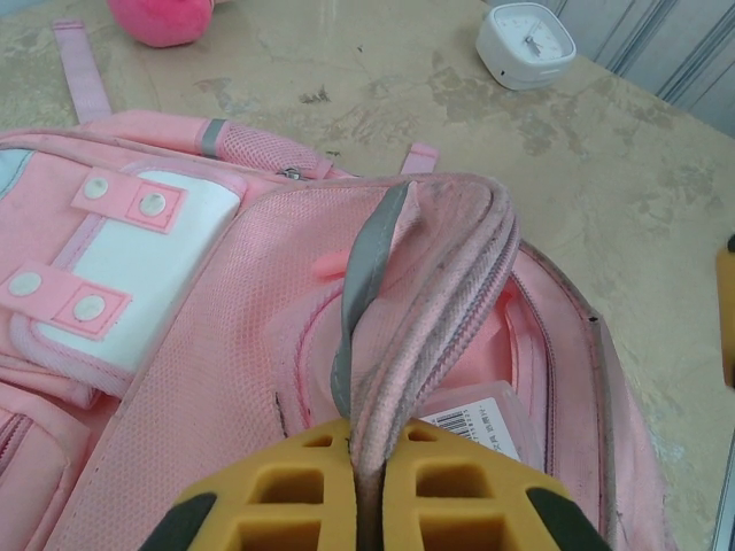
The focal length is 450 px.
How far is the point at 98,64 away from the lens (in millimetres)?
408

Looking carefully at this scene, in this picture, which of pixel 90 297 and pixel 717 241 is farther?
pixel 717 241

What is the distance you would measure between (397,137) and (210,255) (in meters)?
0.26

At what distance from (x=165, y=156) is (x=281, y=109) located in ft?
0.61

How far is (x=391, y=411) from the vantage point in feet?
0.24

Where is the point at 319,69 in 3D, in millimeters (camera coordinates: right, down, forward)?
(-45, -211, 460)

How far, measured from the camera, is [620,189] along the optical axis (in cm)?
44.3

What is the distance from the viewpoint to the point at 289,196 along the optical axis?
0.772ft

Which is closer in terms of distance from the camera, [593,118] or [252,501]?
[252,501]

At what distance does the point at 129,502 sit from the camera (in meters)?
0.16

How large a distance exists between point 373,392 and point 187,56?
0.46m

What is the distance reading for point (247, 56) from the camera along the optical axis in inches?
17.73

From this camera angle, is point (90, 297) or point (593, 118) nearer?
point (90, 297)

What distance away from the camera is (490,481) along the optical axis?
6.5cm

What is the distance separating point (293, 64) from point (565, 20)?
0.40 metres

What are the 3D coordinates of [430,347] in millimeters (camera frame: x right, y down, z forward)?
(12, 13, 79)

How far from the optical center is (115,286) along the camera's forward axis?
0.701 feet

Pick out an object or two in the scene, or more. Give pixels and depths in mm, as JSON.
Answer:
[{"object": "backpack", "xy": [196, 380], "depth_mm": 184}]
